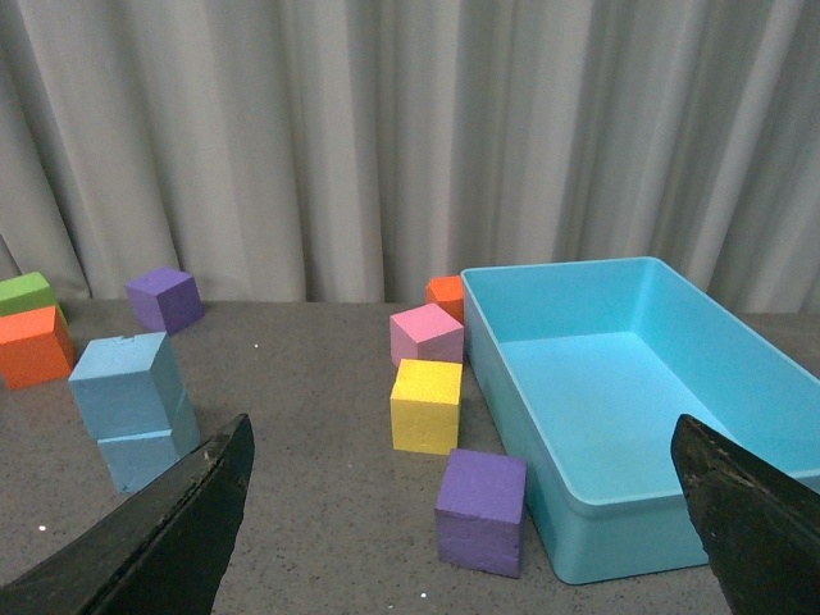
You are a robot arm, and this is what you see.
Question: How broad is the purple cube located at x=479, y=506 in millimeters?
Answer: 57

Question: Which one is closer to the lens, the pink cube located at x=426, y=333 or the purple cube located at x=479, y=506, in this image?
Answer: purple cube

Question: Determine the length of the purple cube located at x=479, y=506. [millimeters]
Answer: 81

Question: how far away is the purple cube located at x=479, y=506 from the pink cube located at x=426, y=333
[millimeters]
Answer: 215

